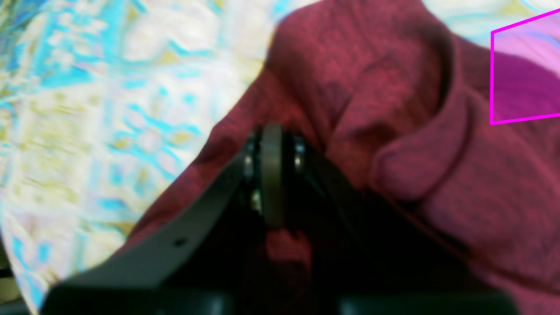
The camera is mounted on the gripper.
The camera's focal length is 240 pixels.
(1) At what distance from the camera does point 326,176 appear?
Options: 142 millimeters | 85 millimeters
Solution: 85 millimeters
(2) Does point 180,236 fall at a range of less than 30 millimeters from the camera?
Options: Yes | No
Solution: No
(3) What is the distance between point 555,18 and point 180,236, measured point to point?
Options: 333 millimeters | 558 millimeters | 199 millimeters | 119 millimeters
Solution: 199 millimeters
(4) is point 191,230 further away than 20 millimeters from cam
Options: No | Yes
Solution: Yes
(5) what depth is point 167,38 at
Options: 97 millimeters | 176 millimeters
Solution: 176 millimeters
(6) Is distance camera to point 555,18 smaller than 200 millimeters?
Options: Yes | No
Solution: Yes
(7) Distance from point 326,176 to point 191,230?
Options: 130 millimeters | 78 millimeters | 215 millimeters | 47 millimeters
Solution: 47 millimeters
